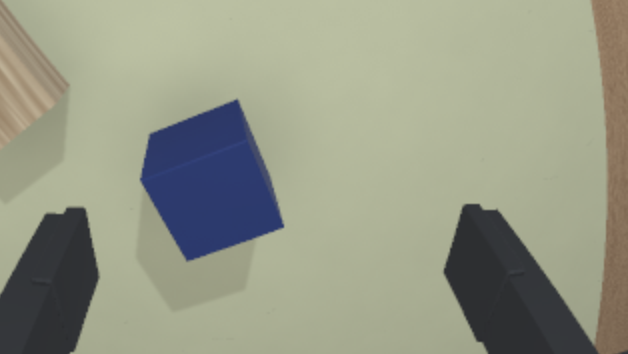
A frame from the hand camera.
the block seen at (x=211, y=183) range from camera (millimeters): 186
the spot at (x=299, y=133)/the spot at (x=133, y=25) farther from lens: spot at (x=299, y=133)
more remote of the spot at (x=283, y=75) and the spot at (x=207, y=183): spot at (x=283, y=75)
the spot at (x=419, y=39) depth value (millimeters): 224
